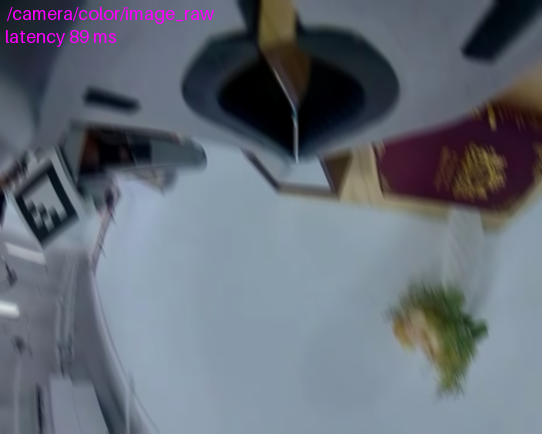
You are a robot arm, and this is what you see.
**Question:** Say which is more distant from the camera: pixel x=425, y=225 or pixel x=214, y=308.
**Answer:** pixel x=214, y=308

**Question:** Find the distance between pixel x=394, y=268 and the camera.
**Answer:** 12.6 in

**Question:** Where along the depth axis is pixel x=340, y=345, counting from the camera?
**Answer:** 12.3 in

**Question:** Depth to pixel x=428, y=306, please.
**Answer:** 7.9 in

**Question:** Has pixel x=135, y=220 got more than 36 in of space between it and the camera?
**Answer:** yes

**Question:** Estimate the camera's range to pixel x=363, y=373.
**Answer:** 10.1 in

